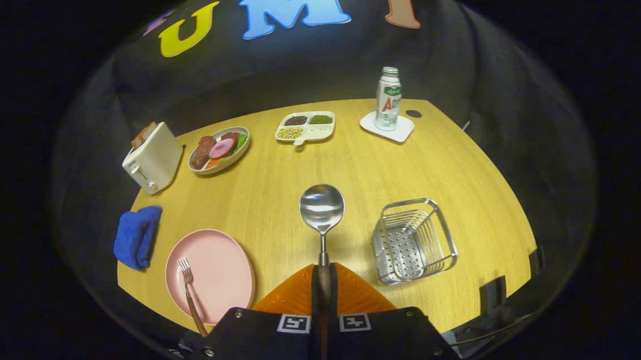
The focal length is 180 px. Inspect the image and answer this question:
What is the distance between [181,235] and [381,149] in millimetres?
516

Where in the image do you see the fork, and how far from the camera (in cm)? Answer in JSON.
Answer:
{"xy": [187, 280], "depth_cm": 21.4}

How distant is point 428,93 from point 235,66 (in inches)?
28.82

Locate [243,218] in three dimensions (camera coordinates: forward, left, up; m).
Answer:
(0.321, 0.148, -0.082)

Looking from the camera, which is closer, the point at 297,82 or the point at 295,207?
the point at 295,207

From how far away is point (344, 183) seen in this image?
351 mm

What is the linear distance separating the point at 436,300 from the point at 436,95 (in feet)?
2.569

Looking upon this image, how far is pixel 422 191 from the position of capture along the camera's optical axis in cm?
31.4

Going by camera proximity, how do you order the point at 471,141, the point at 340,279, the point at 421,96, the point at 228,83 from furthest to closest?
the point at 421,96, the point at 228,83, the point at 471,141, the point at 340,279

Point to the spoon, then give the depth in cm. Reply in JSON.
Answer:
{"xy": [322, 209], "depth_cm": 16.9}

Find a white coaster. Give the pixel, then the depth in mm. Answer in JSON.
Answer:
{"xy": [397, 135], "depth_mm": 431}

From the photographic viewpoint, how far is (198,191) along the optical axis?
0.380 metres

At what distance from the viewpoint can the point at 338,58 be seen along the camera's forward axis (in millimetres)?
465

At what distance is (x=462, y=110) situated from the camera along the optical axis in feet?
1.893

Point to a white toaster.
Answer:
(153, 158)

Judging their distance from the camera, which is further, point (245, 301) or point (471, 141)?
point (471, 141)

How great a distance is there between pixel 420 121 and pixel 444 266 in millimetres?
479

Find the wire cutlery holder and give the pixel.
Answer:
(413, 240)

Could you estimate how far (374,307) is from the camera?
0.071m

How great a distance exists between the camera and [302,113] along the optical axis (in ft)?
1.847

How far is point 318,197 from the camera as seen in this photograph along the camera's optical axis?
176 mm

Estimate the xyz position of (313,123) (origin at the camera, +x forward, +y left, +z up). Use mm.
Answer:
(508, 22, 188)

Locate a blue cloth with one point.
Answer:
(137, 236)
